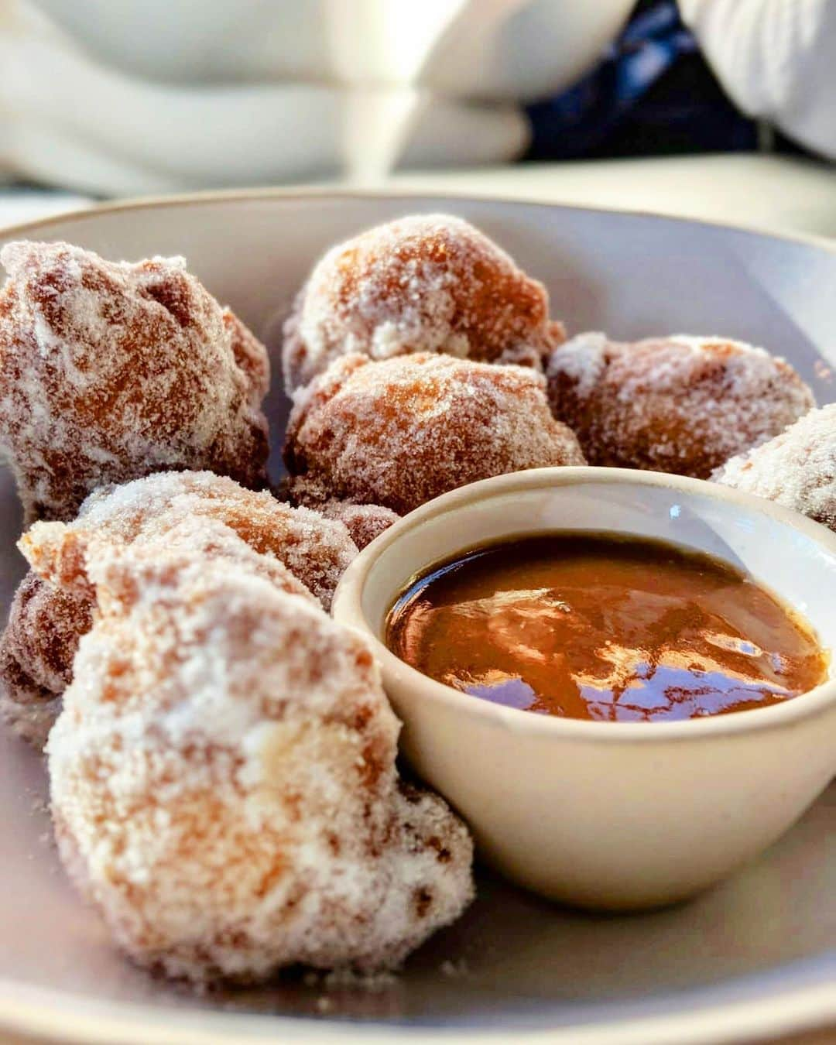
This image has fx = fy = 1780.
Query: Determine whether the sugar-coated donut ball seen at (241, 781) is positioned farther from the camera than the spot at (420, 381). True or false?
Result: false
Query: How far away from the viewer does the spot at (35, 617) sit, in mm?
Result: 241
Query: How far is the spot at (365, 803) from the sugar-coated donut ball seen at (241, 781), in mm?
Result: 17
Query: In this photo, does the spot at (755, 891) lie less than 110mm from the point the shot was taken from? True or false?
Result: false
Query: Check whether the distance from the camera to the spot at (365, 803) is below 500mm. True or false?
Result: true
